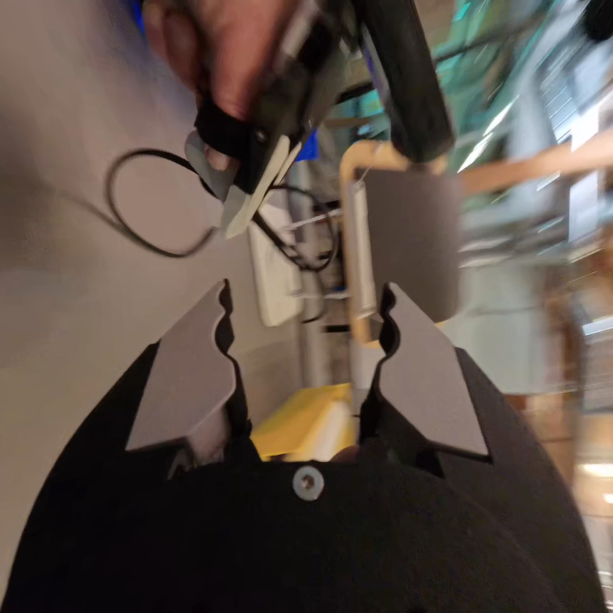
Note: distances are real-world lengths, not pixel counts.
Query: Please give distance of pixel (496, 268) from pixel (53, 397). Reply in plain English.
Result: Estimated: 198.6 inches.
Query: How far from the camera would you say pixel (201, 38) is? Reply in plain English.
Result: The camera is 5.7 inches from pixel (201, 38).
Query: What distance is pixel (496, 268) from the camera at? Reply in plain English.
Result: It's roughly 159.4 inches from the lens.
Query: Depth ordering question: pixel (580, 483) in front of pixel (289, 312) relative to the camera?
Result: No.
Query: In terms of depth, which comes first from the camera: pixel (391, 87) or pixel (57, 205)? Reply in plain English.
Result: Looks like pixel (391, 87).
